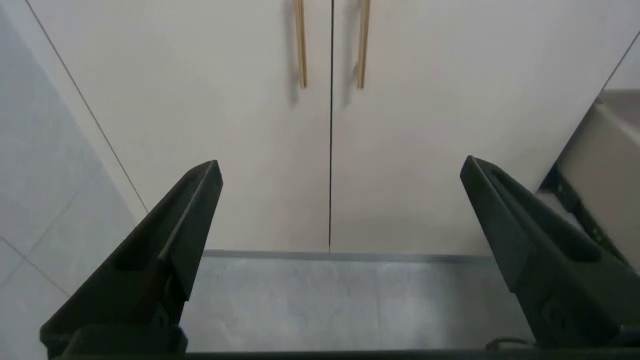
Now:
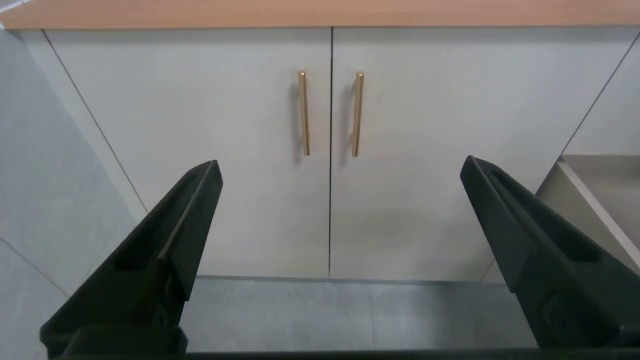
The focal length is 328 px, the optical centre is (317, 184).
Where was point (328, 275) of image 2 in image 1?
[328, 249]
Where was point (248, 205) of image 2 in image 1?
[237, 161]
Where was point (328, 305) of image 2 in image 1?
[328, 285]
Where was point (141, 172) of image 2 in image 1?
[113, 117]
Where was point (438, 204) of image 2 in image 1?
[454, 159]
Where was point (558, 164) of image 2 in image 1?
[595, 106]
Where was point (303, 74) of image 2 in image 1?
out of view
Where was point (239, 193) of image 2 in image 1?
[227, 145]
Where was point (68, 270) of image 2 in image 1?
[21, 224]
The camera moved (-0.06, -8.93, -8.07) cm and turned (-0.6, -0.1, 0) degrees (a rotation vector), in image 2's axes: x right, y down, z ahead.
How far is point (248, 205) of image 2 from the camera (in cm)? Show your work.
Match in image 1: (237, 161)
Lens distortion: small
With the camera's turn undone = (237, 161) rotated by (0.6, 0.1, 0) degrees = (238, 158)
Parallax in y = 158 - 205 = -47 px
Pixels from centre = 158 - 184 = -26 px
Depth = (focal length × move down - pixels from centre × move ahead) / parallax = (328 × (-8.93) - (-26) × (-8.07)) / (-47) = (-2929.04 - 209.82) / (-47) = -3138.86 / (-47) = 66.8 cm
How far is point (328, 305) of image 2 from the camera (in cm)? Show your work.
Match in image 1: (328, 285)
Lens distortion: small
With the camera's turn undone = (328, 285) rotated by (0.6, 0.1, 0) degrees = (329, 281)
Parallax in y = 281 - 305 = -24 px
Pixels from centre = 281 - 184 = 97 px
Depth = (focal length × move down - pixels from centre × move ahead) / parallax = (328 × (-8.93) - 97 × (-8.07)) / (-24) = (-2929.04 - (-782.79)) / (-24) = -2146.25 / (-24) = 89.4 cm
